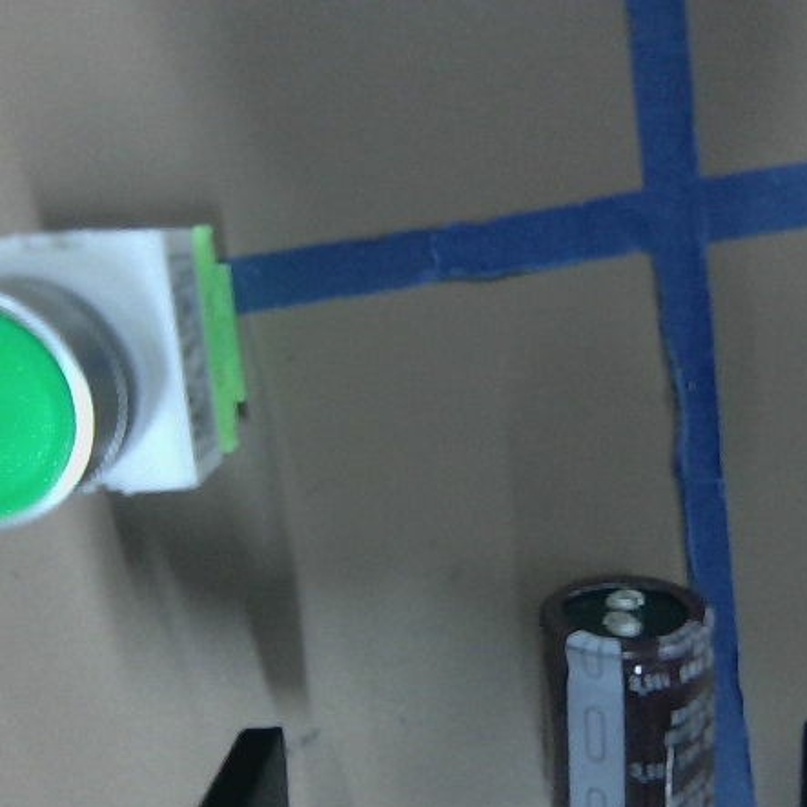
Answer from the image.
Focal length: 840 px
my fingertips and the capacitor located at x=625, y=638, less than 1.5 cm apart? Nope
